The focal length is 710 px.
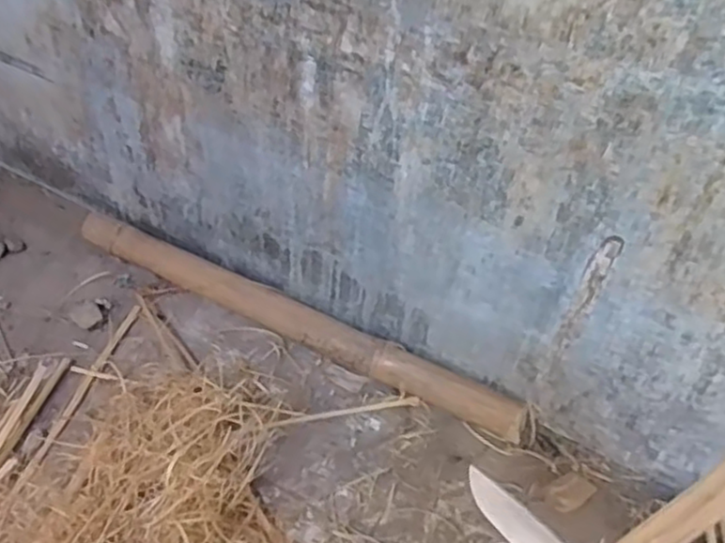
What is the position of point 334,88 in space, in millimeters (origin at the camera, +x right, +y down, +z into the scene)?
(-39, -239, 938)

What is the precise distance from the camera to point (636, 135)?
782 mm

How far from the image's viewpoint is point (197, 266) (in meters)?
1.28

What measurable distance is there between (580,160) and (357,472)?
0.56 metres

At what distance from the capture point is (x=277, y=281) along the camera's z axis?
1271 millimetres

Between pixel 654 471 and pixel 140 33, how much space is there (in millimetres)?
1010

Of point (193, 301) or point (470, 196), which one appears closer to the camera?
point (470, 196)

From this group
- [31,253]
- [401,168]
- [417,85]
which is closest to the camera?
[417,85]

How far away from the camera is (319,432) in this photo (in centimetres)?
112.8

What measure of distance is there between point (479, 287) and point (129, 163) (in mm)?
691

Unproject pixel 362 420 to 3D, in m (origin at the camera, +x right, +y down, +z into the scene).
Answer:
(-0.004, 0.242, 1.155)

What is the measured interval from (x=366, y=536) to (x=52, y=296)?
736mm

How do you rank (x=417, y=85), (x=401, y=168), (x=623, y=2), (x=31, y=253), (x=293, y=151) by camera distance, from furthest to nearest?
(x=31, y=253) → (x=293, y=151) → (x=401, y=168) → (x=417, y=85) → (x=623, y=2)

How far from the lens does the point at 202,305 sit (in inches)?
51.19

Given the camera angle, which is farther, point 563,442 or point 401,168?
point 563,442

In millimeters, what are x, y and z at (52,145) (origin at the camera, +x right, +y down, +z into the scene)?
(-635, -256, 1411)

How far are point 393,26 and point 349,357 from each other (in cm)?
55.0

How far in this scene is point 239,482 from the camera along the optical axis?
974 mm

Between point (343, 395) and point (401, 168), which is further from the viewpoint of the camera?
point (343, 395)

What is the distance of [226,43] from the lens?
0.98 metres

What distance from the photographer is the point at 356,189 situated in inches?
40.76

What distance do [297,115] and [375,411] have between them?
488 mm

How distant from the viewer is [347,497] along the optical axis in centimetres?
106.2
